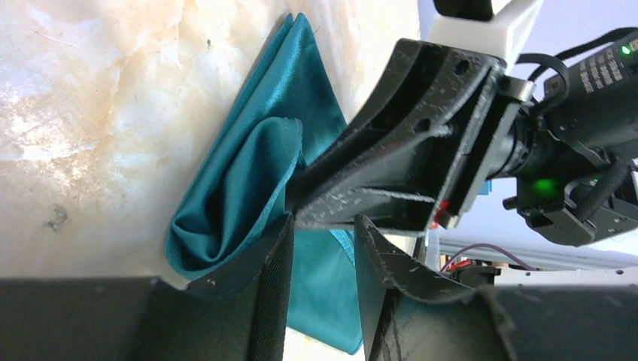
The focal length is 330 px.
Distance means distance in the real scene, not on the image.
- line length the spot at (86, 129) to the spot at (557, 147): 27.6 centimetres
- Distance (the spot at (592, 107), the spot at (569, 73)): 2.7 centimetres
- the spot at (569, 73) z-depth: 19.9 centimetres
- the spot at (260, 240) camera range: 11.0 centimetres
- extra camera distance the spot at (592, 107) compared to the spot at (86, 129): 9.0 centimetres
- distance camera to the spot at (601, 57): 18.6 centimetres
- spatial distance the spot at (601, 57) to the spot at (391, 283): 20.7 centimetres
